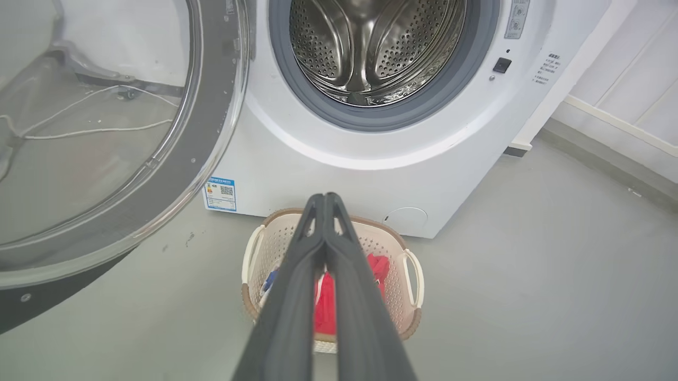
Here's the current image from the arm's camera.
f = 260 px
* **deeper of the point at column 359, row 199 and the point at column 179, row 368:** The point at column 359, row 199.
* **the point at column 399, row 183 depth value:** 56.9 cm.
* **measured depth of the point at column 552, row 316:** 64.6 cm.
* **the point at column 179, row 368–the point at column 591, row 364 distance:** 88.4 cm.
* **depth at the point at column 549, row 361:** 55.7 cm.
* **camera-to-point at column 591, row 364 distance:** 56.5 cm.
